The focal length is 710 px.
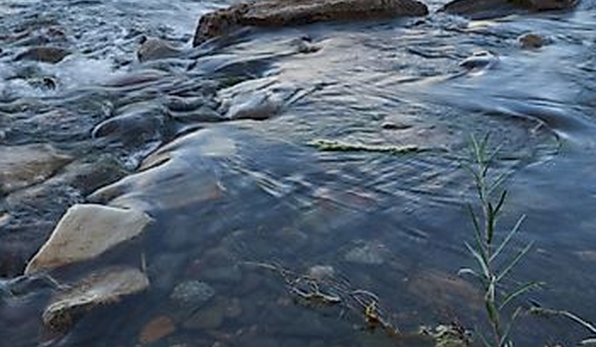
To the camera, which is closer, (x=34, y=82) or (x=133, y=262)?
(x=133, y=262)

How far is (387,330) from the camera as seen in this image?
7.35ft

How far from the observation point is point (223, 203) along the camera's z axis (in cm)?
311

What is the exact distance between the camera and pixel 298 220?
2.99 m

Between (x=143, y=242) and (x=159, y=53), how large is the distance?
11.3ft

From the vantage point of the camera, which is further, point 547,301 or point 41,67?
point 41,67

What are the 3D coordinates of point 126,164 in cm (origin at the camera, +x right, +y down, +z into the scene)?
(-88, -5, 365)

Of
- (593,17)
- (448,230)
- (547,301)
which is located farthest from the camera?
(593,17)

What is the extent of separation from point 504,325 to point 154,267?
123 cm

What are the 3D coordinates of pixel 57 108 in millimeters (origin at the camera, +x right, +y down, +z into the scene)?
(-1554, -429, 4550)

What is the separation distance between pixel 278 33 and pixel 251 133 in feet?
8.80

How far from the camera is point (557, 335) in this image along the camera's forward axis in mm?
2194

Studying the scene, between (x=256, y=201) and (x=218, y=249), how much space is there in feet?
1.45

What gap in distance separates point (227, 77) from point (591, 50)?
9.77ft

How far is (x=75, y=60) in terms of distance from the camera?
5.78 metres

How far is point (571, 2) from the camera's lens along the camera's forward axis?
24.0ft

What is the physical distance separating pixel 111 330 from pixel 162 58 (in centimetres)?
386

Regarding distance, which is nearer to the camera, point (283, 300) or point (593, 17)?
point (283, 300)

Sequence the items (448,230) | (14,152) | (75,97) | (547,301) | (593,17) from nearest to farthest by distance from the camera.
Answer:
(547,301)
(448,230)
(14,152)
(75,97)
(593,17)

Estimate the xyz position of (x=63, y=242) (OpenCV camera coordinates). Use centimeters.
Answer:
(-88, 26, 269)

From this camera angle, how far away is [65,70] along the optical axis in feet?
17.9

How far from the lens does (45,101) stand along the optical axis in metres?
4.71

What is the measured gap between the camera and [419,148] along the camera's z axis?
3.75 metres
